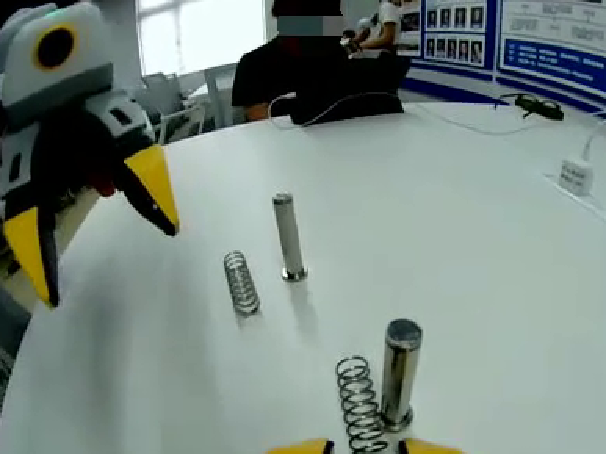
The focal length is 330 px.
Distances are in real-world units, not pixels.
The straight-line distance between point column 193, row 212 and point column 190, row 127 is 2.161 m.
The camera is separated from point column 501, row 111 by 0.688 m.
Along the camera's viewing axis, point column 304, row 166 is 0.393 m out.
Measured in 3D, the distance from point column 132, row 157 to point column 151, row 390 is 0.118 m.
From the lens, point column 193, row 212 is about 0.327 m away.
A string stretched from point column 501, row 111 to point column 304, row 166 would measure 0.608 m.
